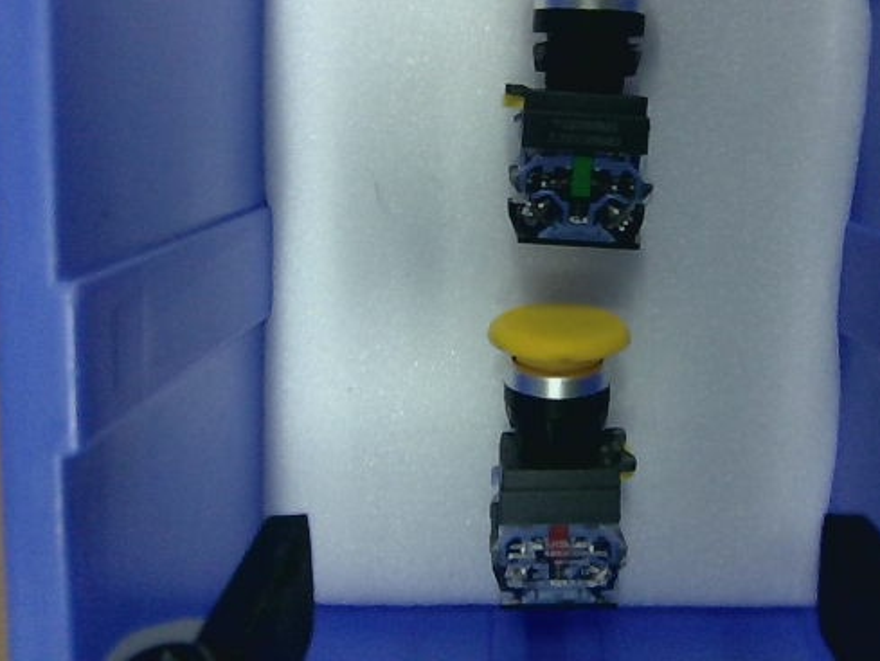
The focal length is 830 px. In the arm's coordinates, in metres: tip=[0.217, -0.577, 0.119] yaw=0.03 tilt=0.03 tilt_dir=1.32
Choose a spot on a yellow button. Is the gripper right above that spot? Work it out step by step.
Yellow button: pixel (553, 337)
Going straight down, the gripper lands at: (555, 427)
Error right in the image ≈ 0.000 m
Error up in the image ≈ 0.024 m
Image right, in the arm's axes = (cos(yaw), sin(yaw)) = (cos(0.03), sin(0.03)) = (1.000, 0.030)
Image up, in the arm's axes = (-sin(yaw), cos(yaw)) = (-0.030, 1.000)
Move = error right · image right + error up · image up = 0.000 · (1.000, 0.030) + 0.024 · (-0.030, 1.000) = (-0.001, 0.024) m
New position = tip + move = (0.217, -0.577) + (-0.001, 0.024) = (0.216, -0.553) m
Distance to move = √((-0.001)² + 0.024²) = 0.024 m
Lined up (within 0.02 m)? 0.024 ≥ 0.02, so no
